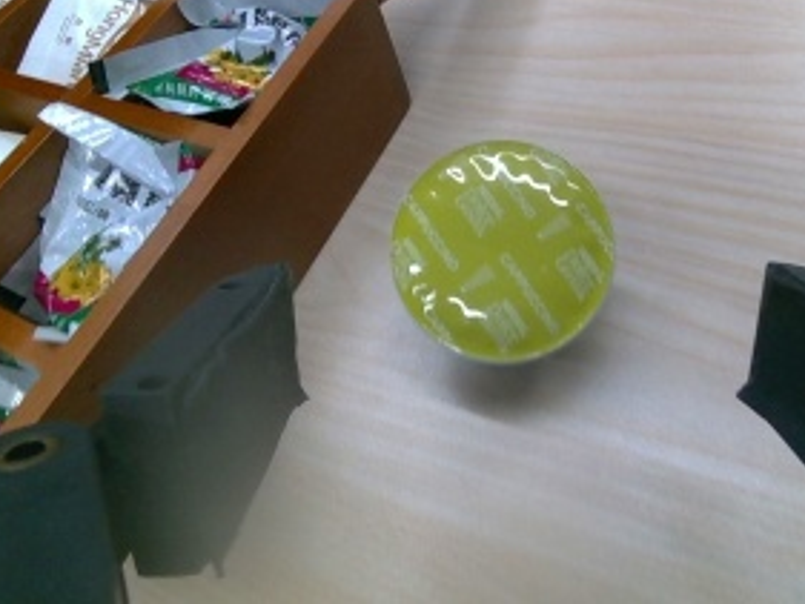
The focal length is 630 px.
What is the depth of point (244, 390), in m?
0.08
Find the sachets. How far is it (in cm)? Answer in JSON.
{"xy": [101, 221], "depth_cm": 17.1}
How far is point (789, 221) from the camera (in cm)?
17.7
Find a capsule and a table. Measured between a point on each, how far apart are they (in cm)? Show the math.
Capsule: at (502, 253), depth ≈ 14.6 cm
Table: at (792, 90), depth ≈ 20.1 cm
Offset in the image plane ≈ 11.1 cm
Depth offset = 20.1 - 14.6 = 5.5 cm
Straight-line distance = √(offset in the image plane² + depth offset²) = √(11.1² + 5.5²) = 12.4 cm
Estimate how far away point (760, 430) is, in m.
0.15
